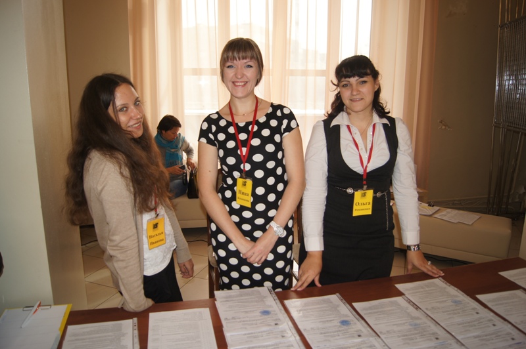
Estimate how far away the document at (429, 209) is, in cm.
363.7
